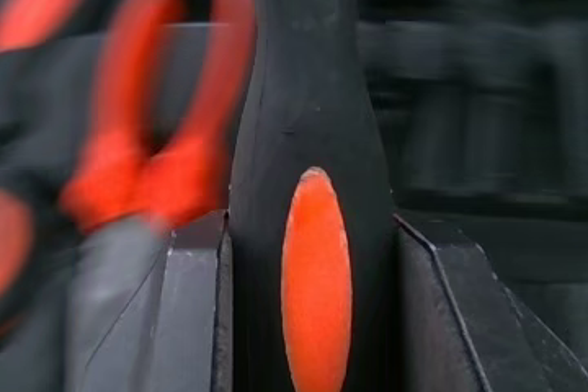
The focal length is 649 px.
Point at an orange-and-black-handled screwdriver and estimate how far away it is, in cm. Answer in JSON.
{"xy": [307, 213], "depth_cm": 7.8}
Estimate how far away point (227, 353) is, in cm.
6.4
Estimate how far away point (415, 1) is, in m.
0.205
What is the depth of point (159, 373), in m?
0.060
